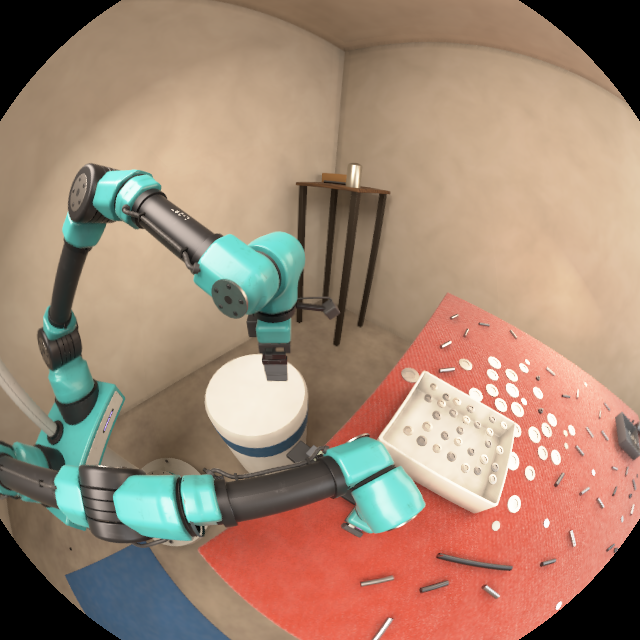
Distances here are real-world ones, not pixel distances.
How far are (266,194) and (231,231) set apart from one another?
362mm

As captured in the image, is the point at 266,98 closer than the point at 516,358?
No

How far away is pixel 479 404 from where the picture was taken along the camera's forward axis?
1.692ft

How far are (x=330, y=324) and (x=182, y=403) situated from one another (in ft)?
4.786

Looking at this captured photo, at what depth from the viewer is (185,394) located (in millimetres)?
1377

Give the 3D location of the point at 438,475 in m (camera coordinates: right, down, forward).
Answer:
(0.257, 0.337, 0.364)

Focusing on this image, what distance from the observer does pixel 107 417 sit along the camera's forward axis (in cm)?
41.5

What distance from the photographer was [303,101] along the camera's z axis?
1115mm

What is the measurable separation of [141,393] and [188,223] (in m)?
1.628

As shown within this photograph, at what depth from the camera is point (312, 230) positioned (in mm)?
1898

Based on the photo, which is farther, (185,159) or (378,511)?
(185,159)

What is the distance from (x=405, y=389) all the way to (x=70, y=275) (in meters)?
0.955

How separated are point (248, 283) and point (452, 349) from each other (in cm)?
88.7

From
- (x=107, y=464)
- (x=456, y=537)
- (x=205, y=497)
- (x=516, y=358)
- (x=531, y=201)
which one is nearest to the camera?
(x=205, y=497)

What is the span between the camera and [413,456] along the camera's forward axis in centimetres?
47.9

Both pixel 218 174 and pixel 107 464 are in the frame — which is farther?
pixel 218 174

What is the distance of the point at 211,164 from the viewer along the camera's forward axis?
98.4cm

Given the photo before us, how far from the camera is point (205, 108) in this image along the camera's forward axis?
29.18 inches

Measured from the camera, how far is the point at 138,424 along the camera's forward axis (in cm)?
109.6

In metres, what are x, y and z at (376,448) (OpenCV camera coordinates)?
(0.077, 0.175, 0.268)

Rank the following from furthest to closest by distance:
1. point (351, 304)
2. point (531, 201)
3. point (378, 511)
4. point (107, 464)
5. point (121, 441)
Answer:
point (351, 304) → point (121, 441) → point (531, 201) → point (107, 464) → point (378, 511)

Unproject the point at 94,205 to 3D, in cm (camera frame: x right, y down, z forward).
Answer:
(-36.2, -18.4, 19.9)

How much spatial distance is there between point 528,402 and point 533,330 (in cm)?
96.5
